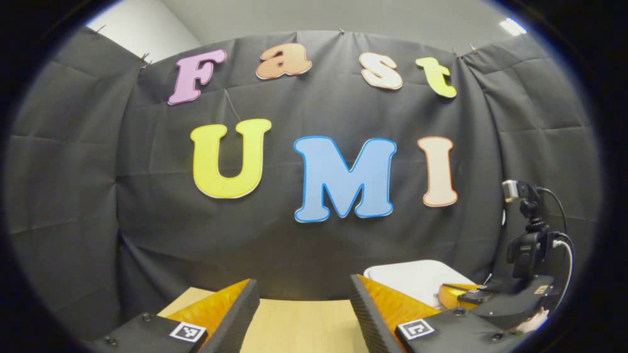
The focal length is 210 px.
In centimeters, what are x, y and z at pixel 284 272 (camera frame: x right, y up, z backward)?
(-10.2, -38.7, -63.5)

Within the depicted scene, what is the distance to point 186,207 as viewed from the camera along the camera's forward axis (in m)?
0.65

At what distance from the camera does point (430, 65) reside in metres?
0.74

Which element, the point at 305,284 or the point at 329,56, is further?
the point at 329,56

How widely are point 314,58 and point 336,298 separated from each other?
1.15 metres

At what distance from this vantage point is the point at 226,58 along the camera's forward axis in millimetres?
762

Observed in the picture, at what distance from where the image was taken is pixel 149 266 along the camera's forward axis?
0.61 m

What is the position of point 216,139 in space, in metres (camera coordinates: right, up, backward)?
(-0.370, 0.168, -0.696)

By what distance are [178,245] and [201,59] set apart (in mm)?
1021

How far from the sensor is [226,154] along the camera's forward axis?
68.9 cm

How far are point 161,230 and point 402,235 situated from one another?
0.97 metres

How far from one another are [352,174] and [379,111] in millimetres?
315

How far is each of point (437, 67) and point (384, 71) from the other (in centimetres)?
34.6

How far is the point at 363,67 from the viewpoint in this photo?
2.490 feet

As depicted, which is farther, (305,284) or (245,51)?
(245,51)

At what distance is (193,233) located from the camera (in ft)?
2.09

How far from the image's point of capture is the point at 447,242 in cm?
66.5

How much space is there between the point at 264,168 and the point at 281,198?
132 mm

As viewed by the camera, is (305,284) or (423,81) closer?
(305,284)

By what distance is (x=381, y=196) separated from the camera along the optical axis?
676 mm

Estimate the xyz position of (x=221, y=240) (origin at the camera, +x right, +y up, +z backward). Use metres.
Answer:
(-0.336, -0.263, -0.641)
